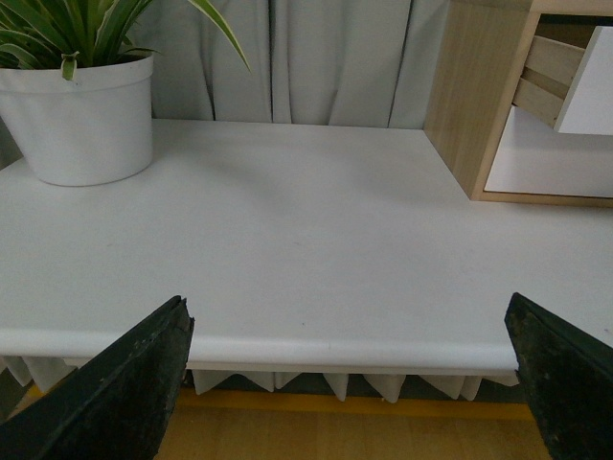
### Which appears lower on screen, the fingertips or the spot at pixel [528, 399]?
the spot at pixel [528, 399]

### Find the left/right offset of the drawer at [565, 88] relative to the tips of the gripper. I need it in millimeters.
207 mm to the right

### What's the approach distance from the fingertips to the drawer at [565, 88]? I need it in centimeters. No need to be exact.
26 cm

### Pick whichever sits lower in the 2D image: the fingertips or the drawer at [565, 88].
the fingertips

